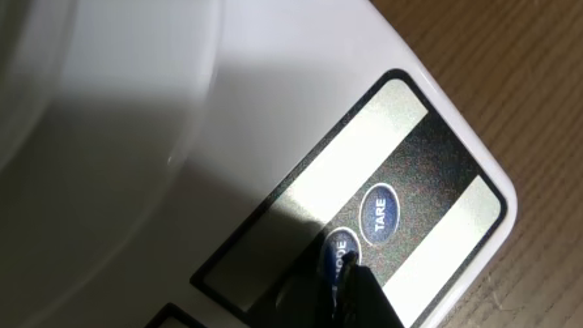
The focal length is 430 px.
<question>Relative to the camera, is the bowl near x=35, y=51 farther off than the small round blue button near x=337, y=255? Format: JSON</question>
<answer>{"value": false}</answer>
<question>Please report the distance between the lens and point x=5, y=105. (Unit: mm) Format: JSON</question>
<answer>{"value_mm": 75}</answer>
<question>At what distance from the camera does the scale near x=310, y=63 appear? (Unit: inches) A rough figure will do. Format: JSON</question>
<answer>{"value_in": 4}</answer>
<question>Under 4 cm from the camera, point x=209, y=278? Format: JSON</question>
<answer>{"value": false}</answer>
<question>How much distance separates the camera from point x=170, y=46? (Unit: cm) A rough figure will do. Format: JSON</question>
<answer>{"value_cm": 8}</answer>
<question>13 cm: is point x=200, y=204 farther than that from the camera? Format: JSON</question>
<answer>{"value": false}</answer>
